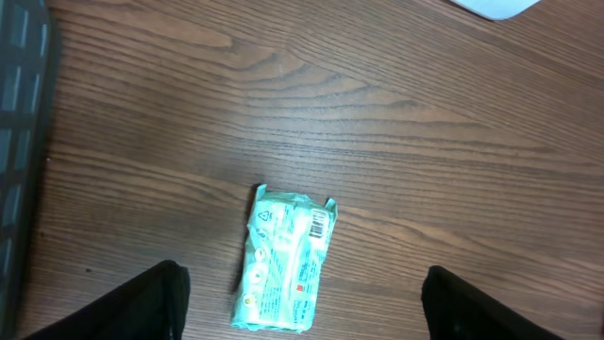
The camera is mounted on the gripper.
> Give me the range from the camera to pixel (286, 254). Tell me briefly.
About 26.6 centimeters.
> Give me the range from the camera to pixel (309, 83). Tell me briefly.
About 28.3 centimeters.
> Give me the range from the camera to pixel (478, 80). Tell me briefly.
About 32.3 centimeters.
